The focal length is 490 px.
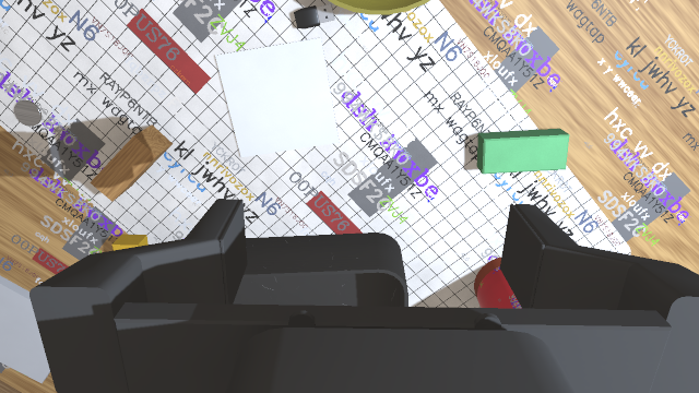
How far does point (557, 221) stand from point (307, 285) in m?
0.240

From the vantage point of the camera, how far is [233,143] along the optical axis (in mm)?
420

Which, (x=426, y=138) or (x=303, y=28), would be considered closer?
(x=303, y=28)

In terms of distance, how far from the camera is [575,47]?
0.387 metres

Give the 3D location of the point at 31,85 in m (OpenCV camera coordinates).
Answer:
(-0.265, -0.092, 0.405)

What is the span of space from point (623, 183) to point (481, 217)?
0.126 metres

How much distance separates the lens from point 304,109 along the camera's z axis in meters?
0.406

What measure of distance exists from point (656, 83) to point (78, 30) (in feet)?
1.539

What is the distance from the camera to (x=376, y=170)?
0.427 metres

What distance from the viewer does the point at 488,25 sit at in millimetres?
382

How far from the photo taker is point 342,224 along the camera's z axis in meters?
0.448

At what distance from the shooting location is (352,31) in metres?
0.384

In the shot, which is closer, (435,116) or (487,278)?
(435,116)

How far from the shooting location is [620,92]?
0.399 meters

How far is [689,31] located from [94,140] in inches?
19.55

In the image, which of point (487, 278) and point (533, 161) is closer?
point (533, 161)

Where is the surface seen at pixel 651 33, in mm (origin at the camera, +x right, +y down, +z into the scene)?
(237, -128, 382)
